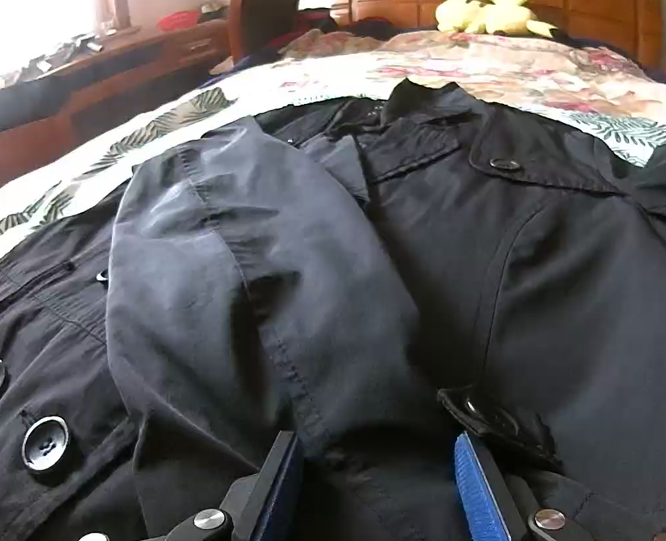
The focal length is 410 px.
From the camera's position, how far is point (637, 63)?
1.111 metres

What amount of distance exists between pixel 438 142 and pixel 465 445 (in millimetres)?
295

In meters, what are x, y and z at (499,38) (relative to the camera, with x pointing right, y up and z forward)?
(0.560, 0.869, 1.219)

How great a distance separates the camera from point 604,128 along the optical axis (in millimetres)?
418

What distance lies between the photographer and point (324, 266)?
0.585ft

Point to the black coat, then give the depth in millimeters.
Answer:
(555, 269), 176 millimeters

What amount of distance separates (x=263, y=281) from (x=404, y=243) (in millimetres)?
80

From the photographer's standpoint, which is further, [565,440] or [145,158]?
[145,158]

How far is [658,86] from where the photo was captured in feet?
1.903

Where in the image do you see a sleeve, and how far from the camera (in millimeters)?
(255, 283), 172 millimeters

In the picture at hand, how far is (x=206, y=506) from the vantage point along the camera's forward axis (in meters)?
0.093

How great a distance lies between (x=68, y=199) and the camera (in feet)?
1.340

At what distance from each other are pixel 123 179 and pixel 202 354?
385 mm

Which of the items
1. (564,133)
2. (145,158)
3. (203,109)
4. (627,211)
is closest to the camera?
(627,211)

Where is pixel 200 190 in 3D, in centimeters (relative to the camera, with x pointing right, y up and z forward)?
(-9.9, 6.2, 29.2)

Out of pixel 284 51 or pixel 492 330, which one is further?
pixel 284 51

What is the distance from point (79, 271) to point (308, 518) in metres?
0.228

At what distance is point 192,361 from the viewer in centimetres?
13.5

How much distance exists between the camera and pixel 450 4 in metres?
1.331
